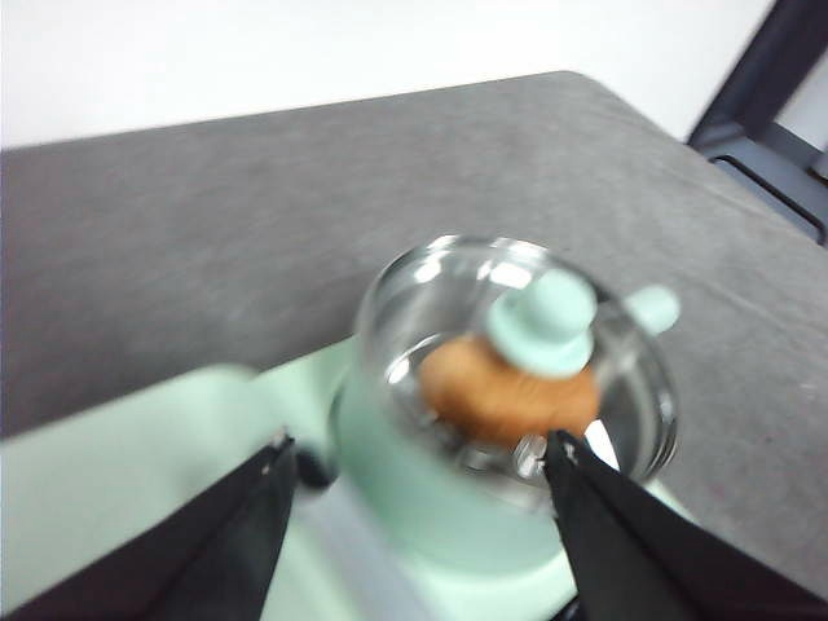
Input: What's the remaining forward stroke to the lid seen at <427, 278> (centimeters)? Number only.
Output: 19.6
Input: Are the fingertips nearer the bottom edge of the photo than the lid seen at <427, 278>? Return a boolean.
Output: true
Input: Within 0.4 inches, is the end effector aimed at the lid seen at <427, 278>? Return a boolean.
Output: false
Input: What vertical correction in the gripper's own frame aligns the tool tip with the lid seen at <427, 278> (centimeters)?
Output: down: 2.3
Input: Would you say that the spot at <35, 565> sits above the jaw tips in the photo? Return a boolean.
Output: false
